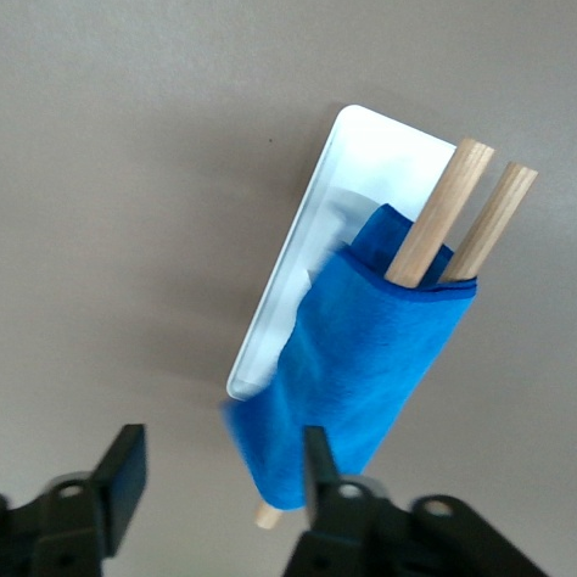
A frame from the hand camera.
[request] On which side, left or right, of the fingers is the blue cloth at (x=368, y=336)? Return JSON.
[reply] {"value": "right"}
